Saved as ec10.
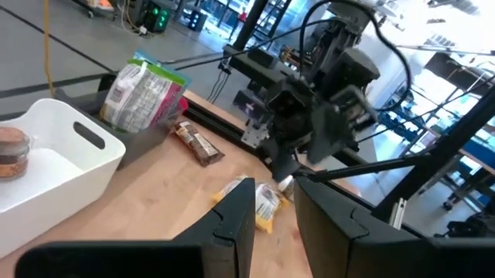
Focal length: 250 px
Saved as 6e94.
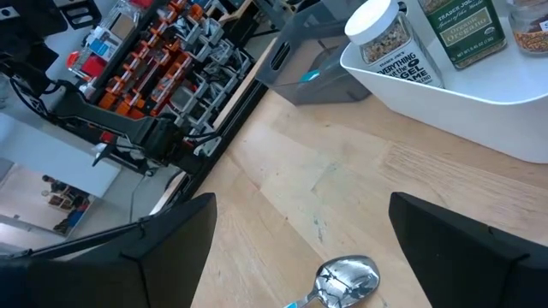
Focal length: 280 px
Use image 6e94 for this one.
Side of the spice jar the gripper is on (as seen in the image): left
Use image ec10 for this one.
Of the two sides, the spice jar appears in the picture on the left.
